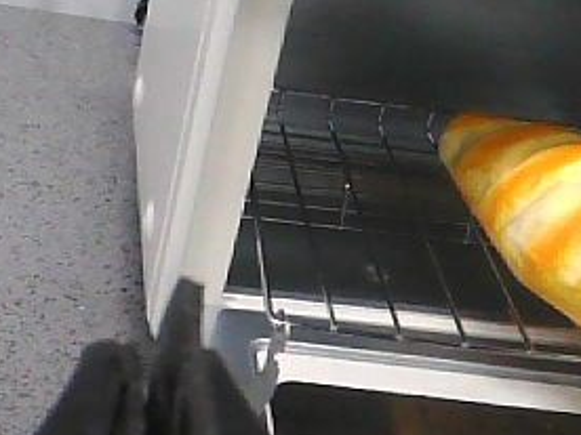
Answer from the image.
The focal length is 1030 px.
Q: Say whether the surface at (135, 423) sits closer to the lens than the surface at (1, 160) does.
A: yes
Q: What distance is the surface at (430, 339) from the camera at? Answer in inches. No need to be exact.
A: About 16 inches.
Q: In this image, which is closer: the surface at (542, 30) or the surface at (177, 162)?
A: It looks like the surface at (177, 162) is nearer.
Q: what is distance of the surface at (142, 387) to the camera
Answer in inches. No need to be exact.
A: About 5 inches from the camera.
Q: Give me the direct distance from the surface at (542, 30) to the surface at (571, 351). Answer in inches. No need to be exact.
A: approx 8 inches
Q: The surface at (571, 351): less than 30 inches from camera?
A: yes
